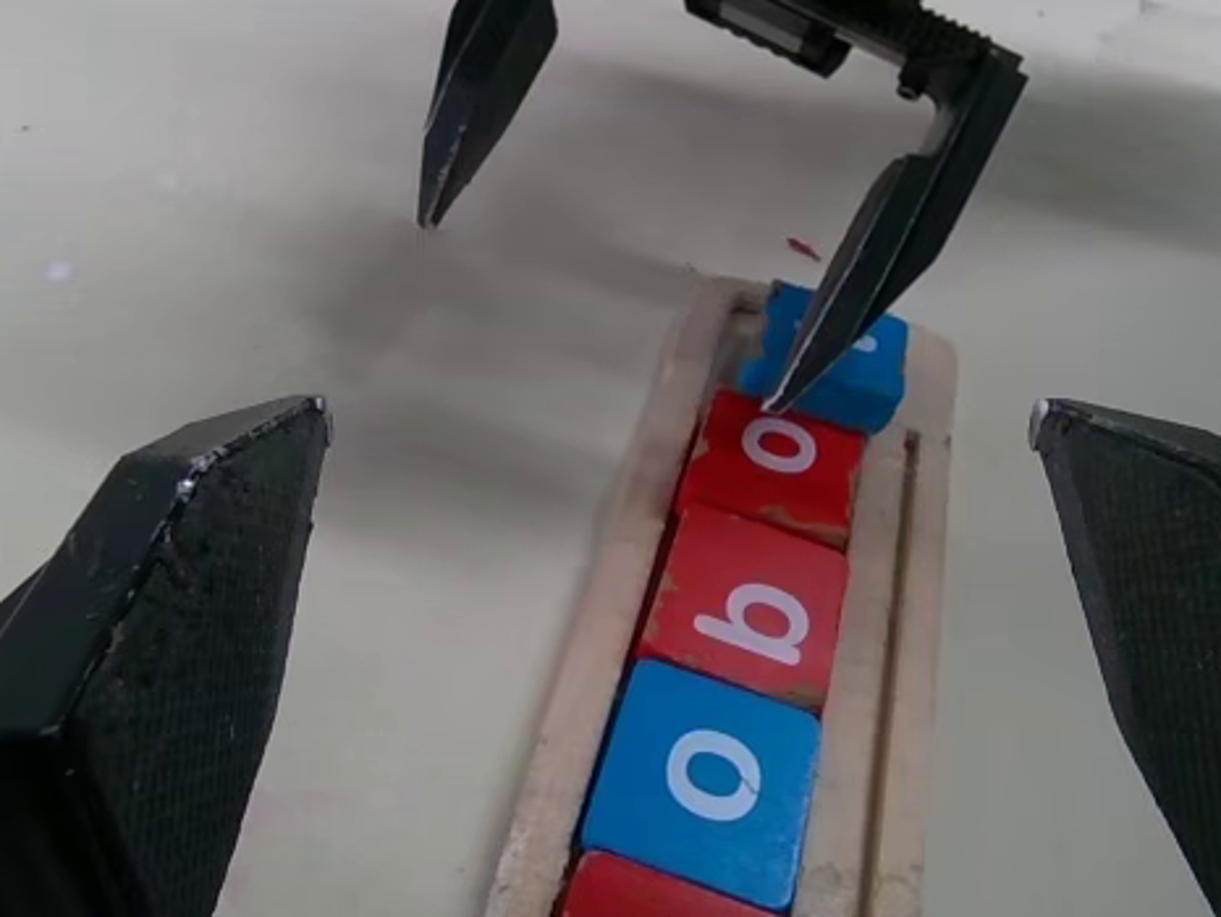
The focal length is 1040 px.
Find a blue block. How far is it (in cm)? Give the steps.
Location: (708, 763)
Edge pixels: (608, 750), (805, 815)
Size in pixels = √((805 − 608)² + (815 − 750)²) = 207 px
True size ≈ 2.9 cm
Depth = focal length × true size / size in pixels = 1040 × 2.9 / 207 = 14.6 cm
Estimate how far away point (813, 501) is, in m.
0.18
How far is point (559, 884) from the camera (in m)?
0.14
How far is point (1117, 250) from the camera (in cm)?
25.8
